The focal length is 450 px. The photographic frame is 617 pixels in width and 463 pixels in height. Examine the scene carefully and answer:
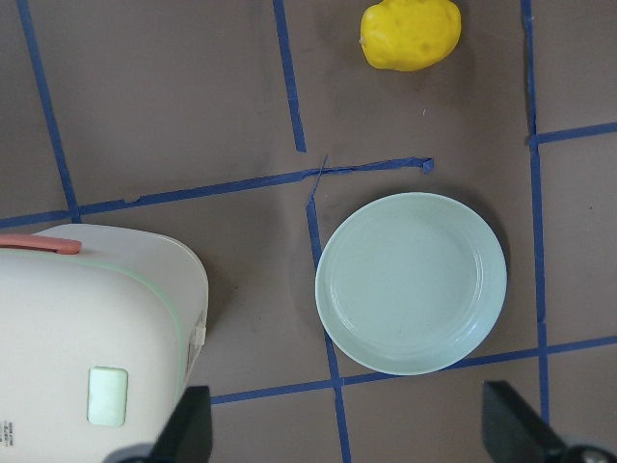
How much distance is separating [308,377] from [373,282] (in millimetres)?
134

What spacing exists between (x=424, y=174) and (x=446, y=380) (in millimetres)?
236

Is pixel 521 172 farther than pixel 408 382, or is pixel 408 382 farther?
pixel 408 382

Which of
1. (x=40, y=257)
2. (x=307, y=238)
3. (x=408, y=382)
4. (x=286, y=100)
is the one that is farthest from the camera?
(x=408, y=382)

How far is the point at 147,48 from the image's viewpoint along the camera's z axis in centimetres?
43.5

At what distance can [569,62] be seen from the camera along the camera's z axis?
442mm

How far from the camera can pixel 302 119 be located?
45.0 cm

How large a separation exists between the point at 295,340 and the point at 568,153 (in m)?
0.348

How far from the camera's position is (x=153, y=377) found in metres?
0.311

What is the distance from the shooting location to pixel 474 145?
0.457 metres

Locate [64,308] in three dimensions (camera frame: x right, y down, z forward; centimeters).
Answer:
(-16.2, 5.0, 29.4)

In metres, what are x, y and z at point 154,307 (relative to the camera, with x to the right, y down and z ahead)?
(-0.109, 0.053, 0.314)

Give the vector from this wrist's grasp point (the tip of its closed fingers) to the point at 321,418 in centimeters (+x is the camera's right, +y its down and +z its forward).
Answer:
(0.1, 15.7, 35.6)

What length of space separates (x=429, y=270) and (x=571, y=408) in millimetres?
246

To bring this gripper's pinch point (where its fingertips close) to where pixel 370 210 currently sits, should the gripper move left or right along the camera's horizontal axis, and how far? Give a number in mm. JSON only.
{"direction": "right", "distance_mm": 49}

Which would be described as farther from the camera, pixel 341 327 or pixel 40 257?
pixel 341 327

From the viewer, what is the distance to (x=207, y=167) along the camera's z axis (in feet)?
1.504

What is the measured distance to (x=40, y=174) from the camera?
45.8 cm

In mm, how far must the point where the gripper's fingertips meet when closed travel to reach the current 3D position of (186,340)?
218

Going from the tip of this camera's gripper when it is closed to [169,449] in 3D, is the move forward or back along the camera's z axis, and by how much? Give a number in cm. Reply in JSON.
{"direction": "back", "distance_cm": 5.0}

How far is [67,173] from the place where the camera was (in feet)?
1.503

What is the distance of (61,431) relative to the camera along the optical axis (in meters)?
0.309

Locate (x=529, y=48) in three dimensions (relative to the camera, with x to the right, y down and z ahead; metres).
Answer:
(0.215, -0.180, 0.439)

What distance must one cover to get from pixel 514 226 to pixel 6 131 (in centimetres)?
53.1

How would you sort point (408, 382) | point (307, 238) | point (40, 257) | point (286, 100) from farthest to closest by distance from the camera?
point (408, 382) → point (307, 238) → point (286, 100) → point (40, 257)

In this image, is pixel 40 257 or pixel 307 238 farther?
pixel 307 238

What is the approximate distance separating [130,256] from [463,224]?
1.034ft
